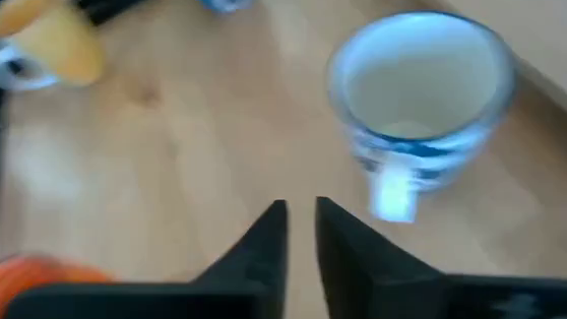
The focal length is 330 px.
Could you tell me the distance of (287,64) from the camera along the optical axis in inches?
13.41

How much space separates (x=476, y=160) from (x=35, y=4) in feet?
1.559

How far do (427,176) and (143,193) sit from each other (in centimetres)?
25.5

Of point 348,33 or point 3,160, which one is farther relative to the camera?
point 3,160

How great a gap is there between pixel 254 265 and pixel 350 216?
0.037m

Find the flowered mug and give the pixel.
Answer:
(416, 89)

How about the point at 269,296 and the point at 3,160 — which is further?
the point at 3,160

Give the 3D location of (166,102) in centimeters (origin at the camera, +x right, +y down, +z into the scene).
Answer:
(-13.2, -6.4, 36.5)

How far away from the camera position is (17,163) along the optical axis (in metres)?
0.390

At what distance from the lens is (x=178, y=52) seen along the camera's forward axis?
39.7 centimetres

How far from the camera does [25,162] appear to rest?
387 millimetres

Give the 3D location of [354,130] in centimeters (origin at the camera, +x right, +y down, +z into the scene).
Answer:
(3.6, -1.5, 17.1)

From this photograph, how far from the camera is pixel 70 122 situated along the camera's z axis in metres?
0.395

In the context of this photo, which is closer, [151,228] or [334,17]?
[151,228]

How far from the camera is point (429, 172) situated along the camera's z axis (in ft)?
0.575

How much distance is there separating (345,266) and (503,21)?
253mm

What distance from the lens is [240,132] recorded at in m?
0.318

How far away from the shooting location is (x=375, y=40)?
19.1 cm
